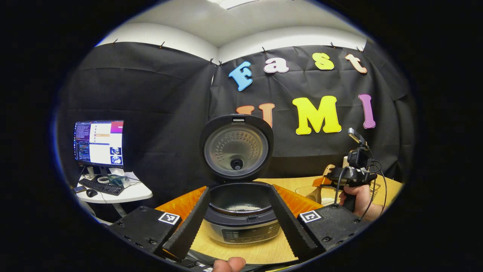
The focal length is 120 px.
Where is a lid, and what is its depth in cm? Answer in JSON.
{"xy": [237, 134], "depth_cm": 31.5}
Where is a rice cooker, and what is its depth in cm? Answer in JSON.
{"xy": [240, 222], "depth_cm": 15.8}
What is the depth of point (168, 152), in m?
0.726
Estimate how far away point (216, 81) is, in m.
1.038
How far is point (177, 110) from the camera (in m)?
0.784
